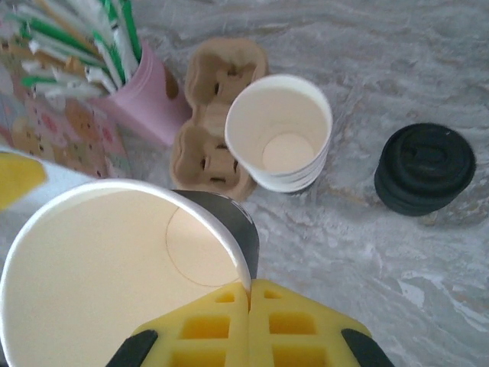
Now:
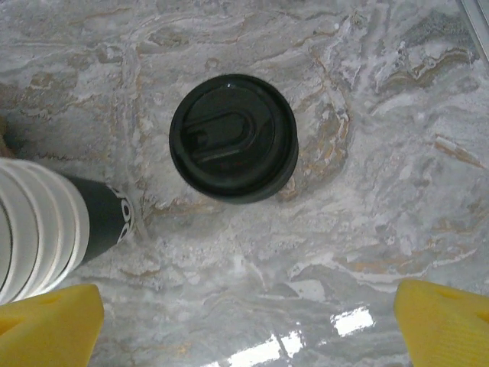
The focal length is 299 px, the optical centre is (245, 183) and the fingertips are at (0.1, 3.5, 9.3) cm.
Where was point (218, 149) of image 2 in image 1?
[419, 163]
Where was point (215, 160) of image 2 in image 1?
[415, 168]
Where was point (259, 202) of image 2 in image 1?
[403, 217]
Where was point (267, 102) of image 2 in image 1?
[465, 152]
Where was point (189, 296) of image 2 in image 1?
[324, 253]
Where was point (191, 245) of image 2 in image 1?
[341, 221]
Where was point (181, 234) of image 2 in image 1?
[338, 211]
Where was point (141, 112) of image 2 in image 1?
[349, 124]
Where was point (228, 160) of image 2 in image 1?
[423, 172]
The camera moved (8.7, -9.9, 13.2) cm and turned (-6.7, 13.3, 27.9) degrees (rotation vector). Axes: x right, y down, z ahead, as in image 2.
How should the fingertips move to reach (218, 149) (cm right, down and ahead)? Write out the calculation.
Match in image 1: (419, 163)
Lens distortion: small
Corrected for the turn = (419, 163) rotated by (6.7, -13.3, -27.9) degrees = (307, 73)
Shift in x = 307 - 218 = 89 px
Pixels from centre = 307 - 245 = 62 px
Depth = (focal length × move right - pixels from centre × move ahead) / shift = (299 × 8.7 - 62 × 13.2) / 89 = (2601.3 - 818.4) / 89 = 1782.9 / 89 = 20.0 cm
Right of the camera = (x - centre x) × depth / focal length = (218 - 245) × 20.0 / 299 = -1.8 cm
Down from the camera = (y - centre y) × depth / focal length = (149 - 183) × 20.0 / 299 = -2.3 cm
Offset = (right, down, depth) - fingertips = (-1.8, -2.3, 20.0) - (0.1, 3.5, 9.3) = (-1.9, -5.8, 10.7) cm
Between the fingers? no
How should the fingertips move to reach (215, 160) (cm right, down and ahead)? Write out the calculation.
Match in image 1: (415, 168)
Lens distortion: small
Corrected for the turn = (415, 168) rotated by (6.7, -13.3, -27.9) degrees = (306, 79)
Shift in x = 306 - 215 = 91 px
Pixels from centre = 306 - 245 = 61 px
Depth = (focal length × move right - pixels from centre × move ahead) / shift = (299 × 8.7 - 61 × 13.2) / 91 = (2601.3 - 805.2) / 91 = 1796.1 / 91 = 19.7 cm
Right of the camera = (x - centre x) × depth / focal length = (215 - 245) × 19.7 / 299 = -2.0 cm
Down from the camera = (y - centre y) × depth / focal length = (160 - 183) × 19.7 / 299 = -1.5 cm
Offset = (right, down, depth) - fingertips = (-2.0, -1.5, 19.7) - (0.1, 3.5, 9.3) = (-2.1, -5.0, 10.4) cm
Between the fingers? no
